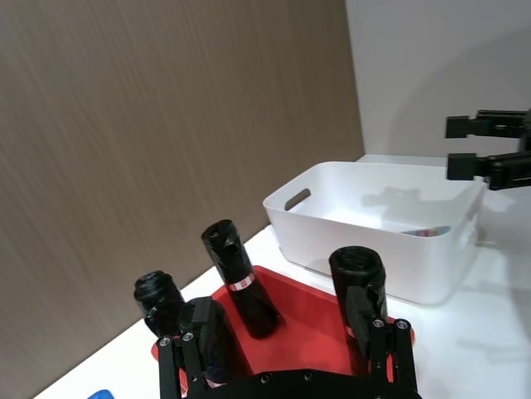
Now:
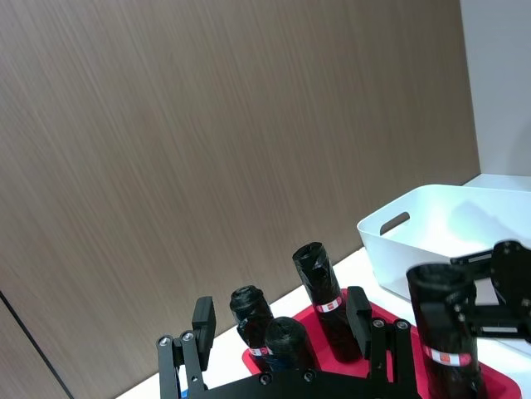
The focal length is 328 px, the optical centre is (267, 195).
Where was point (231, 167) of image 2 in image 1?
[126, 144]
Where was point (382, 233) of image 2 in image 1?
[286, 208]
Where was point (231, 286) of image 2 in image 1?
[132, 276]
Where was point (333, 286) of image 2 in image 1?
[245, 263]
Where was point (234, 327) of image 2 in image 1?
[141, 320]
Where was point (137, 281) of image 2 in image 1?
[10, 283]
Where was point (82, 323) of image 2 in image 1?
out of view
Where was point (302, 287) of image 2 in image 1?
[214, 267]
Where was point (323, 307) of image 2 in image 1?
[237, 286]
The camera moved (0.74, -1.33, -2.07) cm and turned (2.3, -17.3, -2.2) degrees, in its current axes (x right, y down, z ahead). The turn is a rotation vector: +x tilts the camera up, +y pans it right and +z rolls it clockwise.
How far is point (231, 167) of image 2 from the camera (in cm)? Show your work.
In image 1: (126, 144)
Lens distortion: small
Without the rotation = (126, 144) rotated by (-2.3, 17.3, 2.2) degrees = (235, 158)
Disparity in y = 158 - 167 = -9 px, too small to triangulate
Depth ≈ 55.2 cm
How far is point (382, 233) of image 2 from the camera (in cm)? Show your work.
In image 1: (286, 208)
Lens distortion: small
Without the rotation = (286, 208) rotated by (-2.3, 17.3, 2.2) degrees = (390, 225)
Disparity in x = 390 - 382 = 8 px, too small to triangulate
Depth ≈ 71.4 cm
